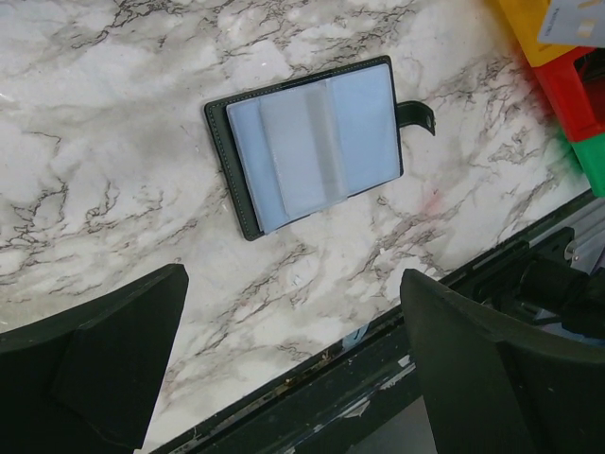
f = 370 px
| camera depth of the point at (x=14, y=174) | 8.2 inches |
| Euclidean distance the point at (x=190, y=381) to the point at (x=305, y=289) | 4.8 inches |
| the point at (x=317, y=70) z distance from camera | 10.9 inches |
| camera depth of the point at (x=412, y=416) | 18.5 inches |
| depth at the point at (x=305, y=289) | 13.1 inches |
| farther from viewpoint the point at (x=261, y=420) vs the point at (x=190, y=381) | the point at (x=261, y=420) |
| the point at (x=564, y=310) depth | 16.8 inches |
